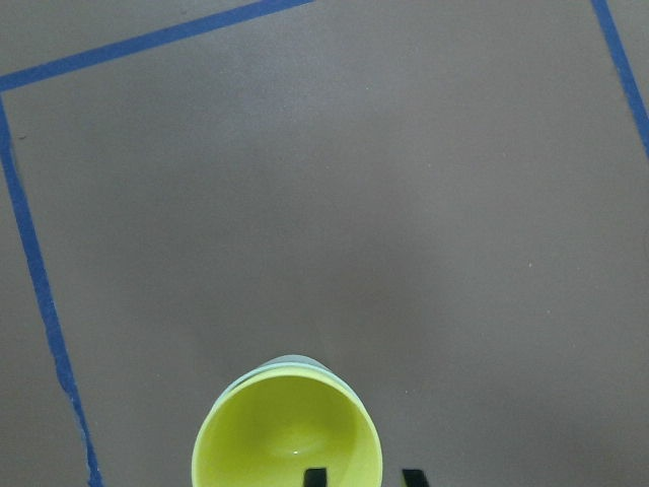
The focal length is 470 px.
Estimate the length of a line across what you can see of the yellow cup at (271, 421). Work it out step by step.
Physical span ≈ 7.8 cm
Opposite edges: (205, 421), (370, 421)
Span in pixels = 370 - 205 = 165 px
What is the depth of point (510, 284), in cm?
30.1
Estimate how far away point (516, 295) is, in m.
0.30
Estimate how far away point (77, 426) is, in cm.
28.7
